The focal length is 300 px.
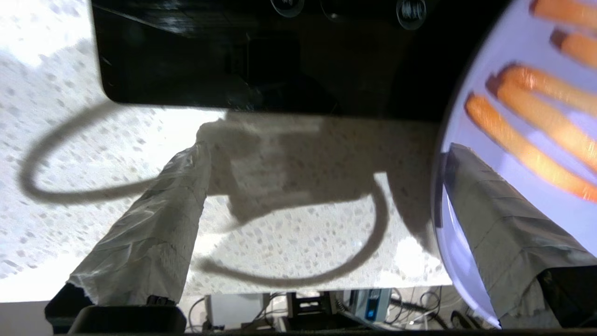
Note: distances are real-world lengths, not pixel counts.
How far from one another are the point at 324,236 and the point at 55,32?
146mm

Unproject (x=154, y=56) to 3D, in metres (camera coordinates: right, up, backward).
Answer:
(-0.057, 0.046, -0.119)

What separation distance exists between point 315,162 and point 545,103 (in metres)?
0.11

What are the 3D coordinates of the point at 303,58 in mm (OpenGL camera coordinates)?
(2, 48, -126)

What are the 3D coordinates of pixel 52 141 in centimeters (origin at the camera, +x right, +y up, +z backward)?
(-10.5, 1.3, -12.8)

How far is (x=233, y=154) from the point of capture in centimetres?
14.0

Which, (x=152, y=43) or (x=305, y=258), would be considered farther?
(x=305, y=258)

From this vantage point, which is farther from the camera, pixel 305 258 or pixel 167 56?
pixel 305 258

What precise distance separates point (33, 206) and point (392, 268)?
0.598 ft

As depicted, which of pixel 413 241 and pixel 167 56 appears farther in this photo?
pixel 413 241

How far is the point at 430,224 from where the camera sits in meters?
0.17

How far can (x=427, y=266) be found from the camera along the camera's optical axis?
17.7 cm

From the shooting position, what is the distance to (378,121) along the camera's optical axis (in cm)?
14.1

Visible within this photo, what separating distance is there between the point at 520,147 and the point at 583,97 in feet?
0.13

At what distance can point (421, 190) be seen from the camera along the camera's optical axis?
0.518 feet

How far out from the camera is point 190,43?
11.9 cm

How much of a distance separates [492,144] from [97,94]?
6.82 inches

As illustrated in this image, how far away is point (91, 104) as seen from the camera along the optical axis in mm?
125

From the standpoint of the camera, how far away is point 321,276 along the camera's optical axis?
0.17 meters

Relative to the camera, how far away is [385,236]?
16.6 cm

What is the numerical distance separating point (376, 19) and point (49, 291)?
19.9 centimetres
